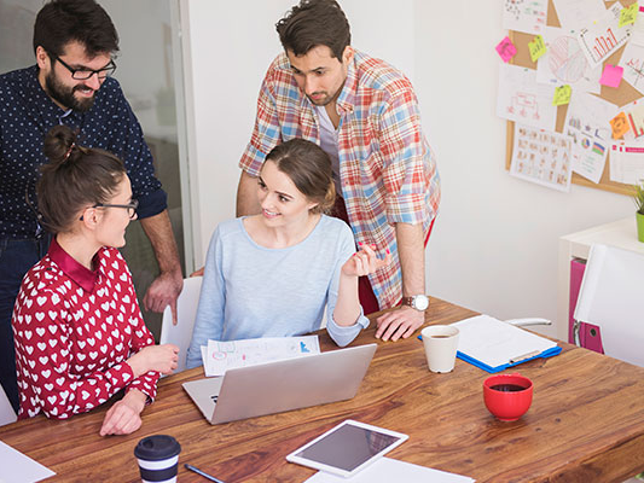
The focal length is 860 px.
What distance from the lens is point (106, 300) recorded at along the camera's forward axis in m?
1.98

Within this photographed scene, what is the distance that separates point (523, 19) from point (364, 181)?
4.51ft

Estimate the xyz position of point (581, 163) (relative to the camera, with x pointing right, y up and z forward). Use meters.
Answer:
(1.04, 0.31, 3.43)

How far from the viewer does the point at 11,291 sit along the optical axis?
2.43 metres

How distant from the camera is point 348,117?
253cm

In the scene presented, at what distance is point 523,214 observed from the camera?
3.74 m

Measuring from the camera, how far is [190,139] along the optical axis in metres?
3.65

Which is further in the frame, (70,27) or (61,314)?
(70,27)

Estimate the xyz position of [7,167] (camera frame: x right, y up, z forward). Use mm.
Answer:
(-862, 204, 2351)

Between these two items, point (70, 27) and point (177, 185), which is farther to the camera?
point (177, 185)

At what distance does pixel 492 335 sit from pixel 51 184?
1132 mm

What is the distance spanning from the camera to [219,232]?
2.30m

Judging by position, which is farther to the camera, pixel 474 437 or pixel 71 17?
pixel 71 17

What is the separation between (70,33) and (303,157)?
68 centimetres

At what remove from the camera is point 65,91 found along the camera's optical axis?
2300 millimetres

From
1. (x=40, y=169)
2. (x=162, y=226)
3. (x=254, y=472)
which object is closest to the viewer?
(x=254, y=472)

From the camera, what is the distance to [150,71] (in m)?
3.55

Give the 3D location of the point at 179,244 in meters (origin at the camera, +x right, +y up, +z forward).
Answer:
(-0.64, -0.01, 3.84)

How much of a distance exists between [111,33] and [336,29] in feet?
1.96

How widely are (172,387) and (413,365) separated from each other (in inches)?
22.2

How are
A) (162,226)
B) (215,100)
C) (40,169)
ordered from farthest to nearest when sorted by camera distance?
(215,100), (162,226), (40,169)

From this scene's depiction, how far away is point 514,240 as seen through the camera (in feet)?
12.5

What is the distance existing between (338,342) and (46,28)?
1.11 m
